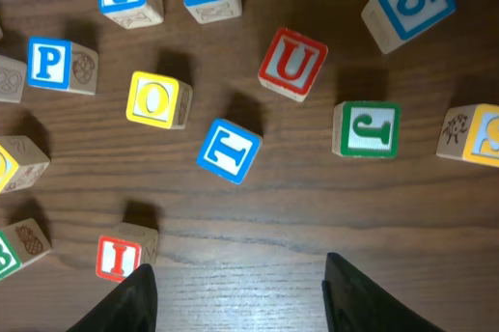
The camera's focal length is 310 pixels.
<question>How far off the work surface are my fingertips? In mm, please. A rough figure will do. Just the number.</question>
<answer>124</answer>
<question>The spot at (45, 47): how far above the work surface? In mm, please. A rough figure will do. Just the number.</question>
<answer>30</answer>
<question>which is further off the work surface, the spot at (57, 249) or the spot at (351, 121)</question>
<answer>spot at (351, 121)</answer>
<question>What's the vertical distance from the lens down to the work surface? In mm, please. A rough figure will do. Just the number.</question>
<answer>212</answer>
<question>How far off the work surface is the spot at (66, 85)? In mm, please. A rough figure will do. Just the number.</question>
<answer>30</answer>
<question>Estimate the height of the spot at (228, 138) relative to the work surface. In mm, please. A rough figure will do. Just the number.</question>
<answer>31</answer>
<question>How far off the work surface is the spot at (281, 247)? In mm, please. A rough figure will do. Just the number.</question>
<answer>0</answer>
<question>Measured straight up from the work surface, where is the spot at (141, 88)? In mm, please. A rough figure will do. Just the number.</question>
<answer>30</answer>
